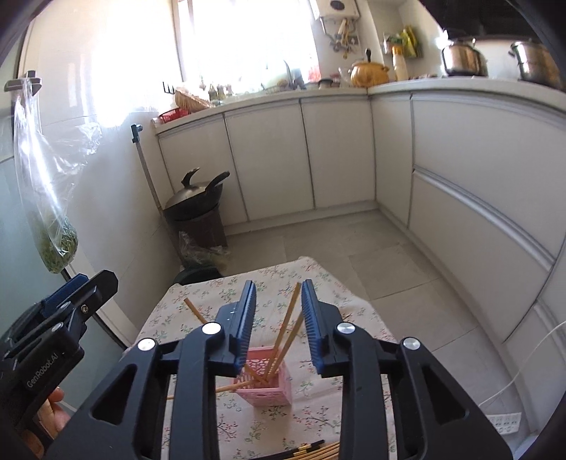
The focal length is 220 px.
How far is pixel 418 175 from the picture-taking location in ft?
2.515

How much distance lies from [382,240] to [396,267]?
22.4cm

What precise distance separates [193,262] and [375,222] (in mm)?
1031

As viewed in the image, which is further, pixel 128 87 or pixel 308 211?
pixel 308 211

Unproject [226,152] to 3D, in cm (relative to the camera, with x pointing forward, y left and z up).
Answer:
(108.7, 28.3, 43.5)

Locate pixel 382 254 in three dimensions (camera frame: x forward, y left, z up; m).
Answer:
(0.969, -0.495, -0.100)

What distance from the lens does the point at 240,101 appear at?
948 mm

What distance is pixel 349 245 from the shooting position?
1090 mm

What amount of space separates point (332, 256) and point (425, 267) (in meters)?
0.461

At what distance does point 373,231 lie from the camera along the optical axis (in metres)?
1.158

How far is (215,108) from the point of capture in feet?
3.124

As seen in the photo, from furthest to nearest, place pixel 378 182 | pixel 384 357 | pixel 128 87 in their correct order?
pixel 378 182 > pixel 128 87 > pixel 384 357

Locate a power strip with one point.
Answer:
(504, 423)

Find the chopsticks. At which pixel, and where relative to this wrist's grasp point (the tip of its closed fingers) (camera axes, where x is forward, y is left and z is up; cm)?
[283,327], offset (15.7, -0.5, -9.4)

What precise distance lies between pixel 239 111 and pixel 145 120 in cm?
51.2

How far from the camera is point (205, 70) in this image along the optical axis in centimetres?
130.2

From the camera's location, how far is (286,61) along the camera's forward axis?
1148 mm

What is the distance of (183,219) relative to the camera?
0.963m

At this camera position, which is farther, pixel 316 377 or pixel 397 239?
pixel 397 239
